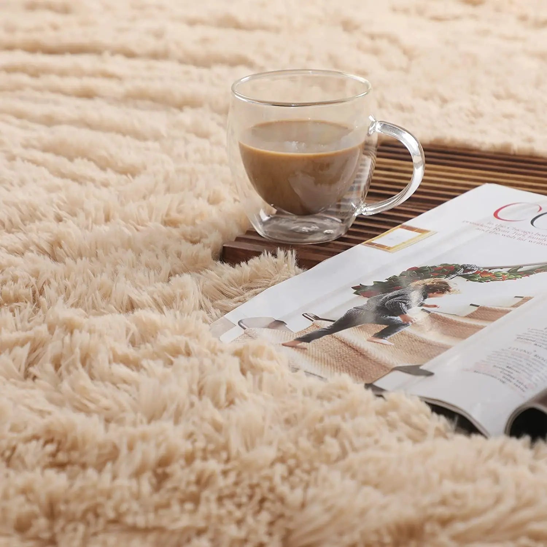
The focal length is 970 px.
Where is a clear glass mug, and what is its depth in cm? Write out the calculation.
Position in the image: (309, 154)
Opposite edges: (250, 76), (355, 217)
Span in the image = sqrt((355 - 250)**2 + (217 - 76)**2) = 176 px
Physical span ~ 10.2 cm
Distance from the camera = focal length * physical span / span in the image = 970 * 10.2 / 176 = 56.2 cm
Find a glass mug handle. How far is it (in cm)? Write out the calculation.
Position in the image: (415, 162)
Opposite edges: (392, 206), (401, 128)
Span in the image = sqrt((401 - 392)**2 + (206 - 128)**2) = 79 px
Physical span ~ 4.7 cm
Distance from the camera = focal length * physical span / span in the image = 970 * 4.7 / 79 = 57.7 cm
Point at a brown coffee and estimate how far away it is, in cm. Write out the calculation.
Position in the image: (300, 163)
Opposite edges: (242, 159), (358, 166)
Span in the image = sqrt((358 - 242)**2 + (166 - 159)**2) = 116 px
Physical span ~ 6.6 cm
Distance from the camera = focal length * physical span / span in the image = 970 * 6.6 / 116 = 55.2 cm
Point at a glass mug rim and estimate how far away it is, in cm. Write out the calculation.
Position in the image: (300, 73)
Opposite edges: (231, 87), (371, 85)
Span in the image = sqrt((371 - 231)**2 + (87 - 85)**2) = 140 px
Physical span ~ 8.4 cm
Distance from the camera = focal length * physical span / span in the image = 970 * 8.4 / 140 = 58.2 cm
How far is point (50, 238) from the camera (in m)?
0.567
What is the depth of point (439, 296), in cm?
50.1
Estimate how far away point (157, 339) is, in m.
0.466
